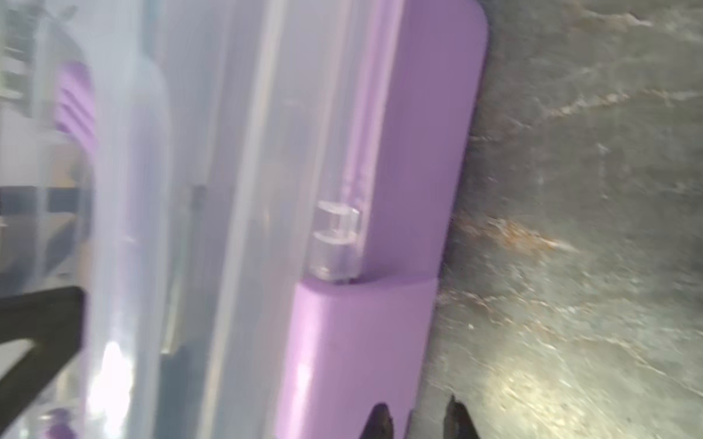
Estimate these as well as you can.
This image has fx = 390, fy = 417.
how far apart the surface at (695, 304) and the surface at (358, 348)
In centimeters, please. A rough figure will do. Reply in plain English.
Straight line: 11 cm.
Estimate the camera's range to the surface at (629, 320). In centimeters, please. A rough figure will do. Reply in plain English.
It's 13 cm away.
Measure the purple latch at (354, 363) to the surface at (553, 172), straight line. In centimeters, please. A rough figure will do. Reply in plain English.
Estimated: 10 cm.
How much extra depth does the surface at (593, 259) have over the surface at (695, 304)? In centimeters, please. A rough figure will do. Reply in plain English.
The surface at (593, 259) is 2 cm farther back.
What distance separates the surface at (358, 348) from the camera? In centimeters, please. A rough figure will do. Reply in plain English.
12 cm from the camera.
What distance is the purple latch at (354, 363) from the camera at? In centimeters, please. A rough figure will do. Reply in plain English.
Maybe 12 cm.
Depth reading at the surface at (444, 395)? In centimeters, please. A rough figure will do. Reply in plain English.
It's about 18 cm away.
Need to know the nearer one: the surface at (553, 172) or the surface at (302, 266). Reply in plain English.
The surface at (302, 266) is nearer the lens.
